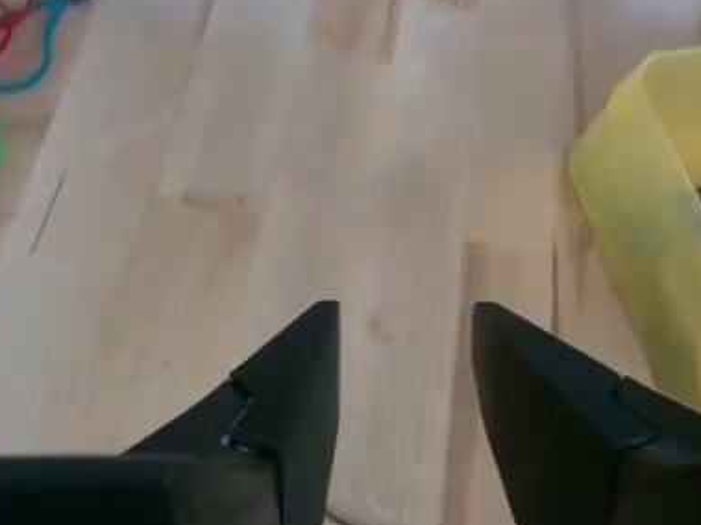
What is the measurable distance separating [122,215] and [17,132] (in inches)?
2.06

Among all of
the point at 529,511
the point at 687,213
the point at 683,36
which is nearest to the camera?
the point at 529,511

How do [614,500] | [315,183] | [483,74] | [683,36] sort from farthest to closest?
[683,36]
[483,74]
[315,183]
[614,500]

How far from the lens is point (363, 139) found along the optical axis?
0.877 ft

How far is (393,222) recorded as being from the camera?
258 millimetres

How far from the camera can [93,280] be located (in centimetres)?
22.2

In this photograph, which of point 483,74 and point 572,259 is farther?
point 483,74

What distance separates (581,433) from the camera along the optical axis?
0.069 metres

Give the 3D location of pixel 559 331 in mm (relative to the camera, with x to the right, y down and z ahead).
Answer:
(91, 30, 262)

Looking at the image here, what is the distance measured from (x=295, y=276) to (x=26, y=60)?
0.140 metres

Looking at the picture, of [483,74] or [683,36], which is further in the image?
[683,36]

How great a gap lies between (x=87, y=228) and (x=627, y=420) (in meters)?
0.208

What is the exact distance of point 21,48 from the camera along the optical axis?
0.241 metres

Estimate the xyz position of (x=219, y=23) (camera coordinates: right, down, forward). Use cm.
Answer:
(-5.9, -10.8, 26.7)

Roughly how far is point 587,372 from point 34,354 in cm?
19.3

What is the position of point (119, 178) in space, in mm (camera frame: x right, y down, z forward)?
(-90, -33, 235)

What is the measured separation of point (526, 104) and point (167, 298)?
0.638ft

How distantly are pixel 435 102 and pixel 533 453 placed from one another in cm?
22.6

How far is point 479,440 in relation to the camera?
0.239 metres

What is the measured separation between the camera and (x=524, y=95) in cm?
29.8

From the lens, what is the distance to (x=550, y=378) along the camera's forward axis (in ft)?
0.255

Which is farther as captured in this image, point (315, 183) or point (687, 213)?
point (315, 183)

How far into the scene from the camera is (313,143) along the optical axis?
261mm
